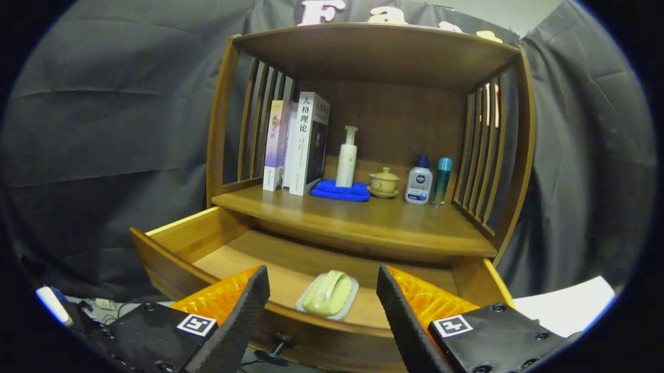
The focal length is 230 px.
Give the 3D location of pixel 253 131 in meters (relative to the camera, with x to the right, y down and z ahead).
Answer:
(-0.189, -0.149, 0.506)

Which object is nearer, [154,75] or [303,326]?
[303,326]

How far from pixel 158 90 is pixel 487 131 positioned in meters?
1.105

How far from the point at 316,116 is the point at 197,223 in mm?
364

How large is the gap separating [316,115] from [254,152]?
0.179 m

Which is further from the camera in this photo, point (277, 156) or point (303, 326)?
point (277, 156)

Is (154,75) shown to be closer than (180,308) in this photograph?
No

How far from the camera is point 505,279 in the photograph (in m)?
0.760

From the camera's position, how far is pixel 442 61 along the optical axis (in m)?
0.356

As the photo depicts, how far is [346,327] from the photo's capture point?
148 mm

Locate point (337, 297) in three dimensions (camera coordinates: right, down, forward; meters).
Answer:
(0.008, 0.177, 0.280)

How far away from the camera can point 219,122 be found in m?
0.377

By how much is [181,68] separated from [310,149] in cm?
79.7

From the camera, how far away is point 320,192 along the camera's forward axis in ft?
1.685

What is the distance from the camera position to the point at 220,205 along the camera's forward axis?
0.393 meters

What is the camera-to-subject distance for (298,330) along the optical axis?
161 millimetres

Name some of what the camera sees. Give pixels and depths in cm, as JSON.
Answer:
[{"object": "blue cloth", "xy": [340, 192], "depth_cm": 51.7}, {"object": "countertop stand books", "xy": [300, 143], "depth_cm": 48.8}, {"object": "white pump bottle", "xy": [347, 157], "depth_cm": 55.8}, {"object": "green scrub brush", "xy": [328, 294], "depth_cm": 27.8}, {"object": "small lidded cup", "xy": [384, 183], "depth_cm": 55.5}]

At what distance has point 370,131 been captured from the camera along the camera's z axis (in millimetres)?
632
